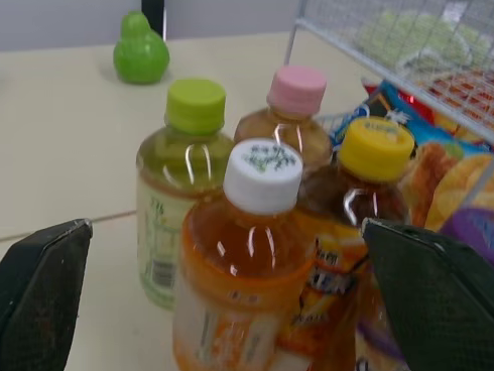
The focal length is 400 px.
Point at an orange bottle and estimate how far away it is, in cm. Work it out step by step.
Position in the image: (243, 270)
Opposite edges: (180, 258), (306, 275)
Size in the image = sqrt((306 - 180)^2 + (275 - 258)^2) = 127 px
Physical size ≈ 5.6 cm
Distance = focal length * physical size / size in the image = 400 * 5.6 / 127 = 17.6 cm
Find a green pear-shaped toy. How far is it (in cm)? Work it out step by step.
Position in the image: (142, 56)
Opposite edges: (141, 12), (141, 83)
Size in the image = 83 - 12 = 71 px
Physical size ≈ 8.7 cm
Distance = focal length * physical size / size in the image = 400 * 8.7 / 71 = 49.0 cm
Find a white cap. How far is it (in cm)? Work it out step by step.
Position in the image: (263, 176)
Opposite edges: (227, 169), (298, 184)
Size in the image = sqrt((298 - 227)^2 + (184 - 169)^2) = 73 px
Physical size ≈ 2.8 cm
Distance = focal length * physical size / size in the image = 400 * 2.8 / 73 = 15.3 cm
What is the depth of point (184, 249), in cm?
17.7
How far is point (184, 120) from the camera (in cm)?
19.4
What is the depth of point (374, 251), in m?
0.096
